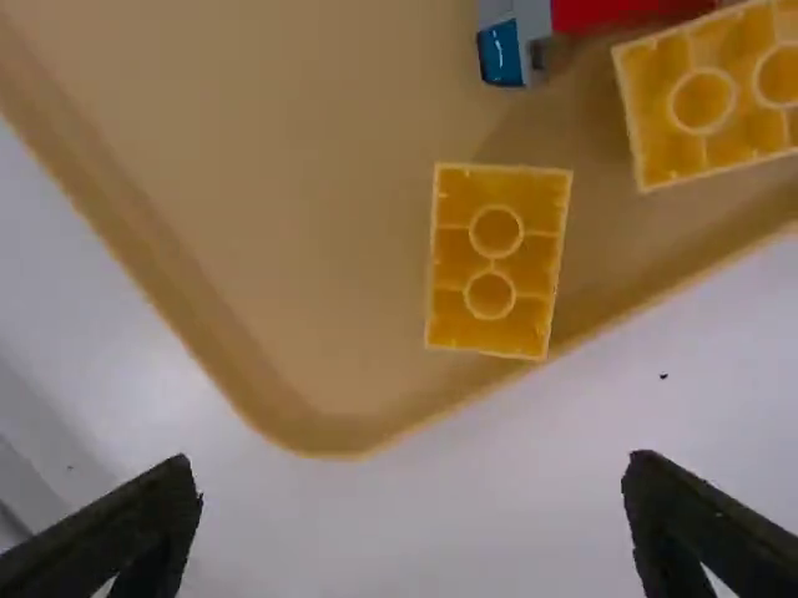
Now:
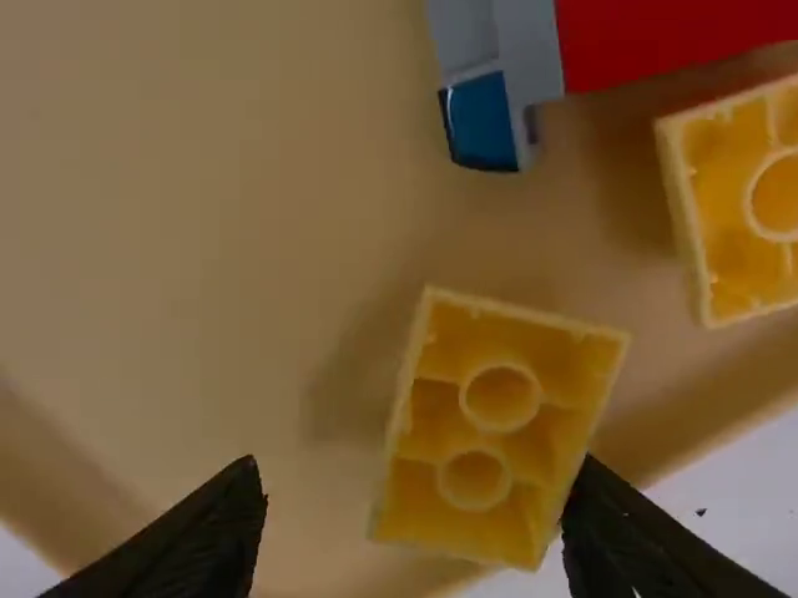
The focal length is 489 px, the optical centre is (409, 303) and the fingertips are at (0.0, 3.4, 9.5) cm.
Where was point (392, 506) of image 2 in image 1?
[438, 324]
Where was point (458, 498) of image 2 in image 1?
[481, 313]
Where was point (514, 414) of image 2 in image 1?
[509, 244]
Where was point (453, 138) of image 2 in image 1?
[483, 64]
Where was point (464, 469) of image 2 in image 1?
[479, 292]
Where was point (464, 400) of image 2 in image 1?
[473, 239]
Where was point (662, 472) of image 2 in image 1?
[626, 315]
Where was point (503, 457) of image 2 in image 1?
[506, 277]
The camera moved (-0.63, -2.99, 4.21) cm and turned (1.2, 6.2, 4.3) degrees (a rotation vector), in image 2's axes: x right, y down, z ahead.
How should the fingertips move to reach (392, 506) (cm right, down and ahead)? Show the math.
Same point in image 1: (438, 324)
Lens distortion: small
Without the rotation = (438, 324) rotated by (-1.2, -6.2, -4.3) degrees = (387, 334)
Parallax in y = 334 - 506 = -172 px
Pixels from centre = 334 - 303 = 31 px
Depth = (focal length × move down - pixels from centre × move ahead) / parallax = (489 × (-2.99) - 31 × 4.21) / (-172) = (-1462.11 - 130.51) / (-172) = -1592.62 / (-172) = 9.3 cm
Right of the camera = (x - centre x) × depth / focal length = (392 - 409) × 9.3 / 489 = -0.3 cm
Down from the camera = (y - centre y) × depth / focal length = (506 - 303) × 9.3 / 489 = 3.9 cm
Offset = (right, down, depth) - fingertips = (-0.3, 3.9, 9.3) - (0.0, 3.4, 9.5) = (-0.3, 0.5, -0.2) cm
Would the fingertips close on that exact spot? yes
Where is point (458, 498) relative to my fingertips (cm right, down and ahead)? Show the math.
Same point in image 1: (481, 313)
Lens distortion: small
Without the rotation = (481, 313) rotated by (-1.2, -6.2, -4.3) degrees = (429, 320)
Parallax in y = 320 - 498 = -178 px
Pixels from centre = 320 - 303 = 17 px
Depth = (focal length × move down - pixels from centre × move ahead) / parallax = (489 × (-2.99) - 17 × 4.21) / (-178) = (-1462.11 - 71.57) / (-178) = -1533.68 / (-178) = 8.6 cm
Right of the camera = (x - centre x) × depth / focal length = (458 - 409) × 8.6 / 489 = 0.9 cm
Down from the camera = (y - centre y) × depth / focal length = (498 - 303) × 8.6 / 489 = 3.4 cm
Offset = (right, down, depth) - fingertips = (0.9, 3.4, 8.6) - (0.0, 3.4, 9.5) = (0.9, 0.0, -0.9) cm
Would the fingertips close on that exact spot? yes
